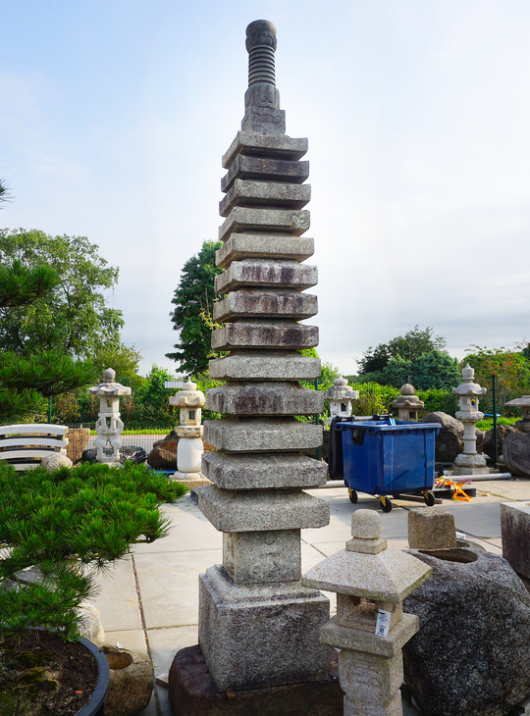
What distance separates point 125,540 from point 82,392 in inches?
668

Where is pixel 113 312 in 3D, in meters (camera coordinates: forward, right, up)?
(32.09, -8.94, 2.69)

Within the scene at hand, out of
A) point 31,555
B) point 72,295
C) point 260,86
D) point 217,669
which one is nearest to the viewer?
point 31,555

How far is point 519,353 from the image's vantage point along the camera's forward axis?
27312 mm

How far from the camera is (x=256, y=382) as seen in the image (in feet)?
10.0

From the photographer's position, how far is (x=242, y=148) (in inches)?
124

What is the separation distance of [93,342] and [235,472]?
29521 millimetres

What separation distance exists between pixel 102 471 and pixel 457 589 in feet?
6.74

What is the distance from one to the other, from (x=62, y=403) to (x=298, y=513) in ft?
53.4

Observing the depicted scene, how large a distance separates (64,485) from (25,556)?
66cm

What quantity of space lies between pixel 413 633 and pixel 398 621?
107 millimetres

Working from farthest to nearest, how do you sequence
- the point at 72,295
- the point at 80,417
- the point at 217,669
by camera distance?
the point at 72,295 → the point at 80,417 → the point at 217,669

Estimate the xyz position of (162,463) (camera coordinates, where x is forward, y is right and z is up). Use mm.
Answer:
(11461, -2158, -2220)

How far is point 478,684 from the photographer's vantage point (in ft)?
9.16

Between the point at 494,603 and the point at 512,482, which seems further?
the point at 512,482

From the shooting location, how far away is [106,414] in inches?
416

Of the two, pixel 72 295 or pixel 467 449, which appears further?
pixel 72 295

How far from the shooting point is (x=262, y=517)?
9.32 feet

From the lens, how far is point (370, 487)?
7.57m

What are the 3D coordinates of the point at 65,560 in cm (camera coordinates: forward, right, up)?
(244, -89, -91)

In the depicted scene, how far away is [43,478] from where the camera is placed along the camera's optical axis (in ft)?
9.99

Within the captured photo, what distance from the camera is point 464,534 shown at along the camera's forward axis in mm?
6312

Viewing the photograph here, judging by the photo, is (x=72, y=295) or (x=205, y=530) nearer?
(x=205, y=530)
